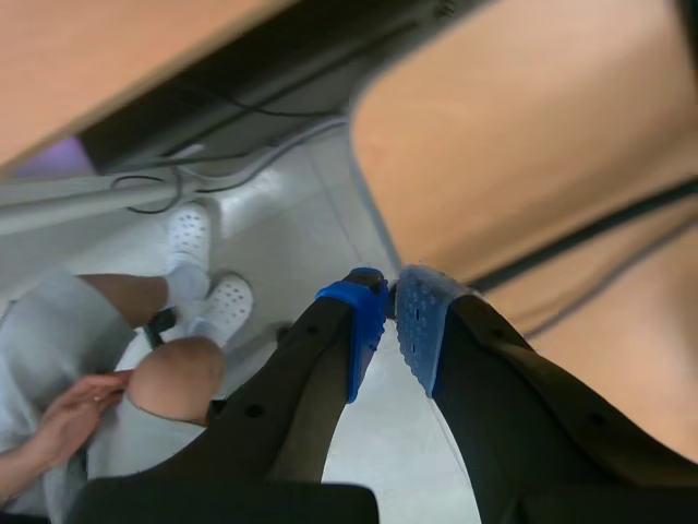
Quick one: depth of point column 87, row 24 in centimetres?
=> About 34.7 centimeters.
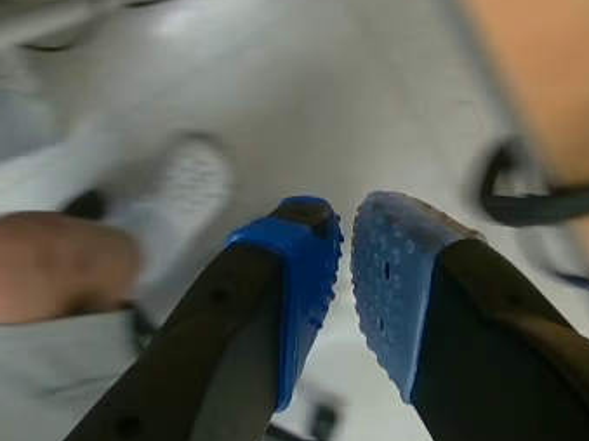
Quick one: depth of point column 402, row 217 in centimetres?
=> About 11.4 centimeters.
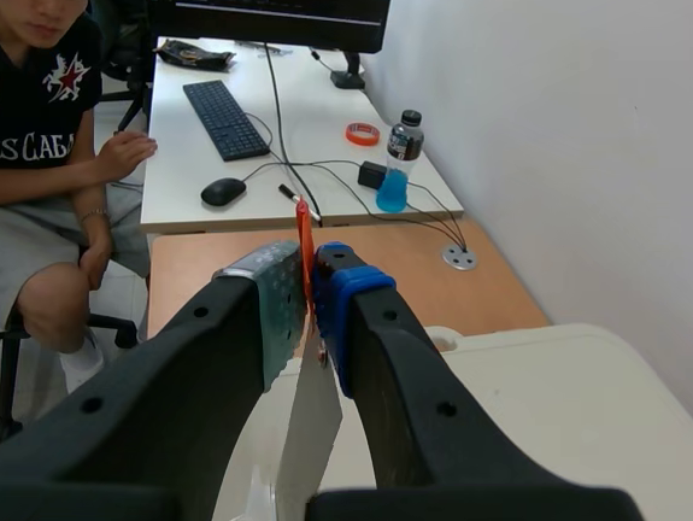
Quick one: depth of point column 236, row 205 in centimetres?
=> About 96.4 centimeters.
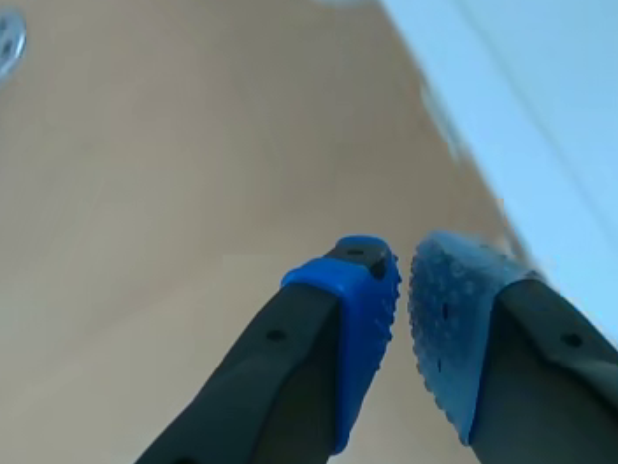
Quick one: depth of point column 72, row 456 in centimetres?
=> About 52.9 centimeters.
